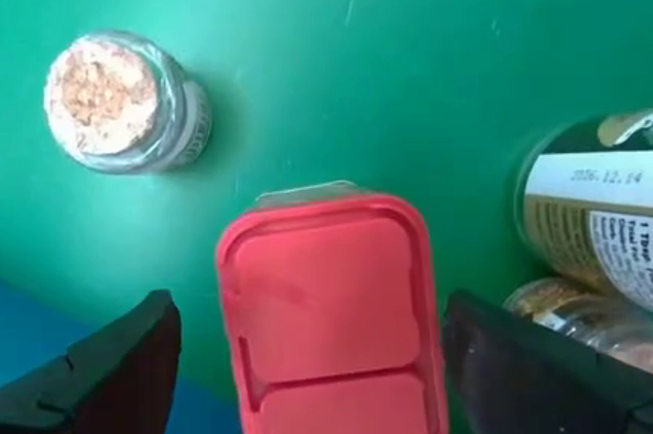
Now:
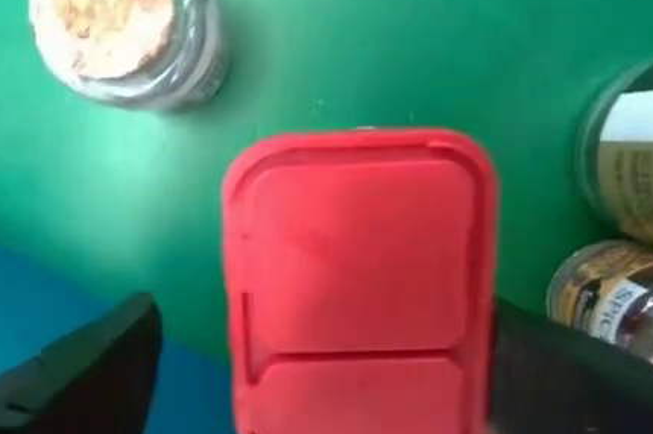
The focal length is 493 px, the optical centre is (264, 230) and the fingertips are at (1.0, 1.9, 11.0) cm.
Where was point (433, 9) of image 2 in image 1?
[384, 84]
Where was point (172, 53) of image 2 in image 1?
[157, 133]
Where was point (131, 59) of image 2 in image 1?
[124, 140]
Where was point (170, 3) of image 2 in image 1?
[155, 97]
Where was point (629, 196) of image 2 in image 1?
[548, 241]
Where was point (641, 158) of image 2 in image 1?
[551, 210]
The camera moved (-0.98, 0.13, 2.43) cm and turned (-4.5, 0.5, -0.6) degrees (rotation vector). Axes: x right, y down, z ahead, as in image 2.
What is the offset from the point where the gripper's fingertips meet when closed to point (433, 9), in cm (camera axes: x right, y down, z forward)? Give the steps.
In image 1: (384, 84)
Lens distortion: small
Without the rotation = (384, 84) rotated by (4.5, -0.5, 0.6) degrees = (384, 42)
Disparity in x = 384 − 433 = -49 px
Pixels from centre = 384 − 264 = 120 px
Depth = (focal length × move right − pixels from centre × move ahead) ÷ disparity = (493 × (-0.98) − 120 × 2.43) ÷ (-49) = (-483.14 − 291.6) ÷ (-49) = -774.74 ÷ (-49) = 15.8 cm
Right of the camera = (x − centre x) × depth ÷ focal length = (433 − 264) × 15.8 ÷ 493 = 5.4 cm
Down from the camera = (y − centre y) × depth ÷ focal length = (9 − 230) × 15.8 ÷ 493 = -7.1 cm
From the fingertips = (right, down, depth) − fingertips = (5.4, -7.1, 15.8) − (1.0, 1.9, 11.0) = (4.4, -9.0, 4.8) cm
Would the fingertips close on that exact spot? no
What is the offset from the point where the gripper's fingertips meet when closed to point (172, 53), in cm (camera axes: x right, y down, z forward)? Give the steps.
In image 1: (157, 133)
Lens distortion: small
Without the rotation = (157, 133) rotated by (4.5, -0.5, 0.6) degrees = (152, 91)
Disparity in y = 91 − 53 = 38 px
Pixels from centre = 91 − 230 = -139 px
Depth = (focal length × move down − pixels from centre × move ahead) ÷ disparity = (493 × 0.13 − (-139) × 2.43) ÷ 38 = (64.09 − (-337.77)) ÷ 38 = 401.86 ÷ 38 = 10.6 cm
Right of the camera = (x − centre x) × depth ÷ focal length = (172 − 264) × 10.6 ÷ 493 = -2.0 cm
Down from the camera = (y − centre y) × depth ÷ focal length = (53 − 230) × 10.6 ÷ 493 = -3.8 cm
From the fingertips = (right, down, depth) − fingertips = (-2.0, -3.8, 10.6) − (1.0, 1.9, 11.0) = (-3.0, -5.7, -0.4) cm
Would the fingertips close on that exact spot? no
